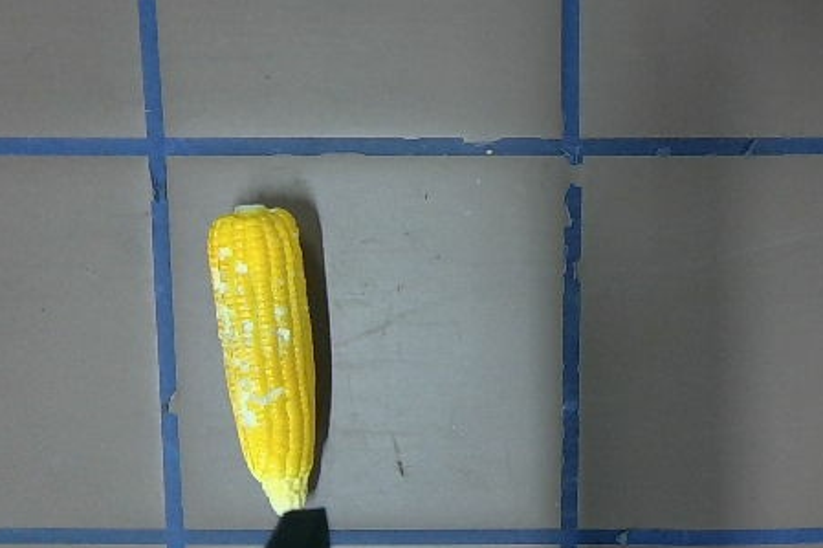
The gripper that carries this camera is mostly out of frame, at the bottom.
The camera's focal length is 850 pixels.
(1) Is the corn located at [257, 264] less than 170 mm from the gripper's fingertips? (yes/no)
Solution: no
